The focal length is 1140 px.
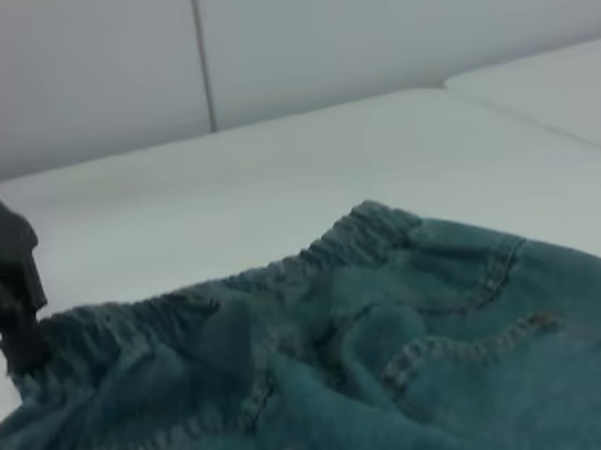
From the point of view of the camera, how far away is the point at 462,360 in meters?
0.55

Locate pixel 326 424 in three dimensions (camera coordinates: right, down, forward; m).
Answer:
(0.012, 0.090, 0.514)

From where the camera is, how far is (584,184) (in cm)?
74.5

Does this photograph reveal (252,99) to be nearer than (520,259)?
No

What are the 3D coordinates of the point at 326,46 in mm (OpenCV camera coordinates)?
(22, -151, 969)

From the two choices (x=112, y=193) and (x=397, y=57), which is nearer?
(x=112, y=193)

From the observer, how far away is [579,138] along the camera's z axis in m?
0.83

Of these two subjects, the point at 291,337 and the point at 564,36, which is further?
the point at 564,36

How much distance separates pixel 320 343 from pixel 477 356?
3.27 inches

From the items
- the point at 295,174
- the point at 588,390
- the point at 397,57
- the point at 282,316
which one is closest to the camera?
the point at 588,390

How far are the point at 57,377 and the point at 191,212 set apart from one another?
0.24 m

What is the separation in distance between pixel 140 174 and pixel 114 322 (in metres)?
0.31

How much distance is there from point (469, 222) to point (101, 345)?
25.5 cm

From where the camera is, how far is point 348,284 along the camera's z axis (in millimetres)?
627

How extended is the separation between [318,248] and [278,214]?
9.9 centimetres

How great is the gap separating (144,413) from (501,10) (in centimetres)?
60.7

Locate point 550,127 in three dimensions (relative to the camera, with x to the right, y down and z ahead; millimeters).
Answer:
(188, -73, 861)

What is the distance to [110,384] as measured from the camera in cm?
56.3

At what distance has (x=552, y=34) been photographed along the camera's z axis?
3.449 ft

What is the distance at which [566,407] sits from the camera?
19.89 inches

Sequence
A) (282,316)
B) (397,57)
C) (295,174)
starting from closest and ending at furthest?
1. (282,316)
2. (295,174)
3. (397,57)

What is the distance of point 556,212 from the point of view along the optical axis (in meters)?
0.71

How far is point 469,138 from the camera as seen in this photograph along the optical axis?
86.1 cm
